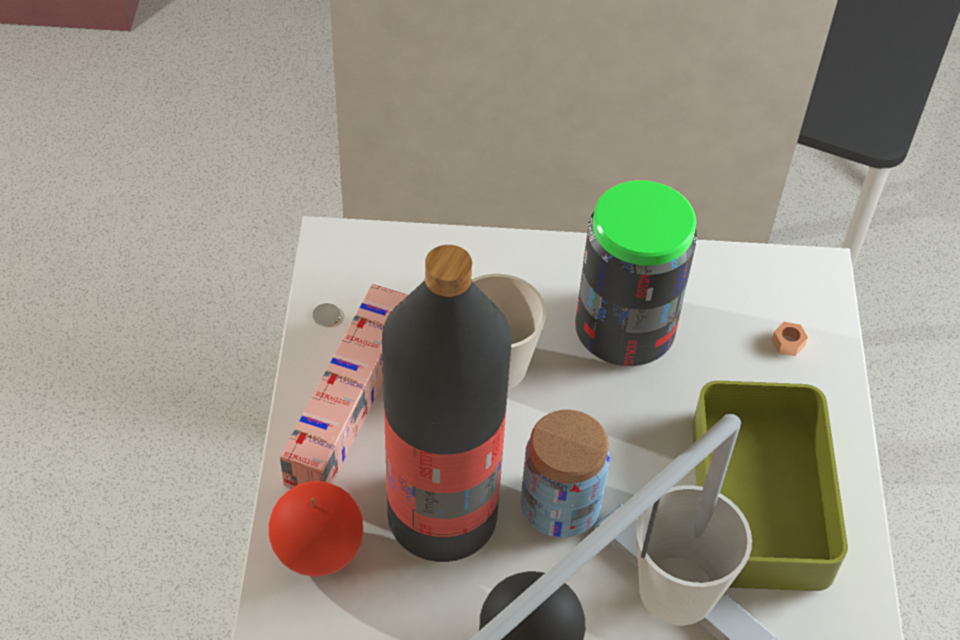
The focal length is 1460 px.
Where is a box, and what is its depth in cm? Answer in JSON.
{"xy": [341, 396], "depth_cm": 118.5}
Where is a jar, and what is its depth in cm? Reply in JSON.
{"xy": [564, 473], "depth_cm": 108.7}
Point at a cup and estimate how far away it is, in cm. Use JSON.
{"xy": [689, 556], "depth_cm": 108.2}
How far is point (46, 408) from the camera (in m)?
2.307
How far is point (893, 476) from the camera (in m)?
2.280
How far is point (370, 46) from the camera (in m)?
1.600
